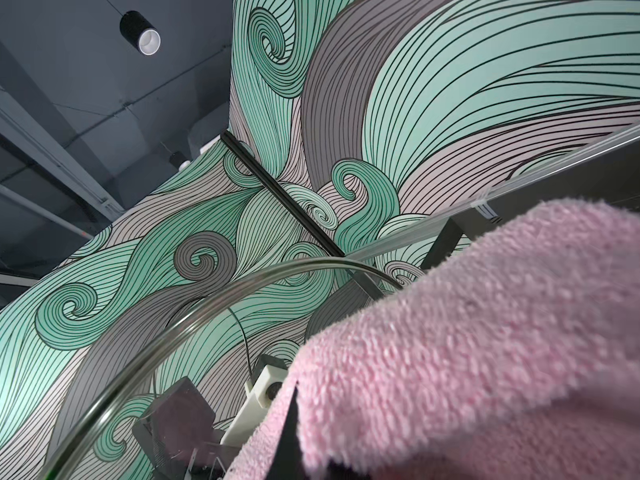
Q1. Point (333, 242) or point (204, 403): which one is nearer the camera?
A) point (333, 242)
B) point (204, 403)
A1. B

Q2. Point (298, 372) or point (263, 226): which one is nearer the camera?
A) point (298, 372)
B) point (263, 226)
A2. A

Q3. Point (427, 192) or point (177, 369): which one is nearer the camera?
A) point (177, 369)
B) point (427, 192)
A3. B

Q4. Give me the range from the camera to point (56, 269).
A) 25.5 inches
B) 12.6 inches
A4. A

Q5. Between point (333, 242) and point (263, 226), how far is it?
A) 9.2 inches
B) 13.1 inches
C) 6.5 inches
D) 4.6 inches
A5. A

